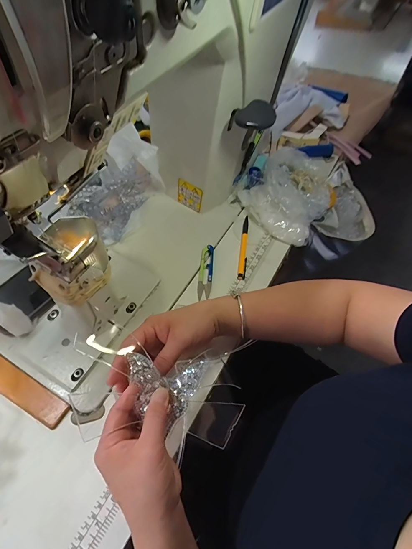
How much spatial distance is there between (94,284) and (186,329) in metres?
0.115

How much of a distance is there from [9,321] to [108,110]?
0.302 meters

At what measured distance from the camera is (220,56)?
314 mm

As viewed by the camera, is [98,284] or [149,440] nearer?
[149,440]

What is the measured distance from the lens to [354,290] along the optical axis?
365 mm

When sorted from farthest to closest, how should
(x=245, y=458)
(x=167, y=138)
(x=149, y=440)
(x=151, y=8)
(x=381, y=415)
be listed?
(x=245, y=458) > (x=167, y=138) > (x=149, y=440) > (x=381, y=415) > (x=151, y=8)

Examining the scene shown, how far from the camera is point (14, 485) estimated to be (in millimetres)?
332

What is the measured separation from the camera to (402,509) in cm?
17.9

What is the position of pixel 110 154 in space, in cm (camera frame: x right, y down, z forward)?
(-17.6, -22.1, 53.1)

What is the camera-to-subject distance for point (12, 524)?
31.6cm

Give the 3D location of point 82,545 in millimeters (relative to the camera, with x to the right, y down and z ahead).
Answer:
(-131, 285, 305)

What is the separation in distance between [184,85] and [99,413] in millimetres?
435

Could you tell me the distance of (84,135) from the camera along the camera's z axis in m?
0.175

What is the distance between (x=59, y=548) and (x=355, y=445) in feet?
1.049

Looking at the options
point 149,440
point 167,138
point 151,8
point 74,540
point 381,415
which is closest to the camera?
point 151,8

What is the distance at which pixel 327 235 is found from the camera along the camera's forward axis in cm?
56.9

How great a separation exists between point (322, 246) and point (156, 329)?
42.1 cm

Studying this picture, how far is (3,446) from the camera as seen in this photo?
35.0cm

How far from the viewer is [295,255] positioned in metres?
0.614

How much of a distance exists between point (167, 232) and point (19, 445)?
0.374 m

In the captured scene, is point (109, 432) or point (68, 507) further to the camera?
point (68, 507)

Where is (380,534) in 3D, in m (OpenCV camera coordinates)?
(0.107, 0.160, 0.178)

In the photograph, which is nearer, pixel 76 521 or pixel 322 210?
pixel 76 521
